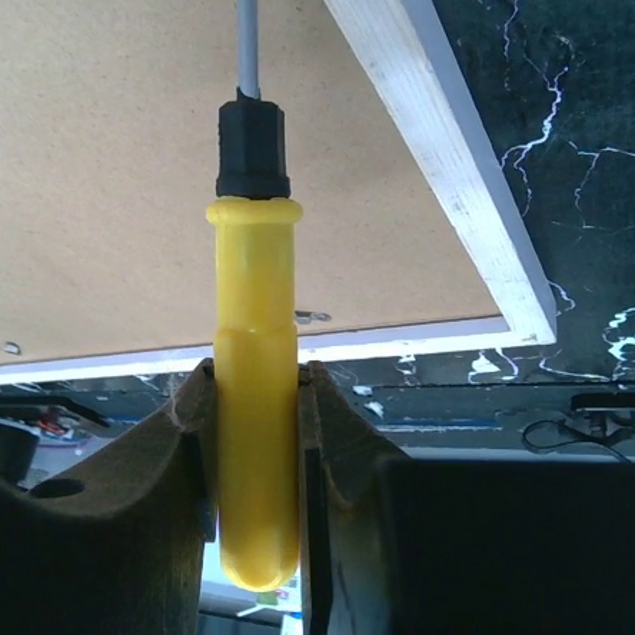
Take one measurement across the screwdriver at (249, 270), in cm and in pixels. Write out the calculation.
Actual size ≈ 1.5 cm
Opposite edges: (216, 270), (292, 270)
Size in the image = 292 - 216 = 76 px
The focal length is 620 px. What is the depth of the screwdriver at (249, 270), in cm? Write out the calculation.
Distance from the camera = focal length × actual size / size in the image = 620 × 1.5 / 76 = 12.2 cm
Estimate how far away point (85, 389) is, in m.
0.506
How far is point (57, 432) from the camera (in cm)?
61.6
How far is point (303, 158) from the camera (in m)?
0.194
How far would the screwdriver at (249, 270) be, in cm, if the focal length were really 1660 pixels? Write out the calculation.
Distance from the camera = focal length × actual size / size in the image = 1660 × 1.5 / 76 = 32.8 cm
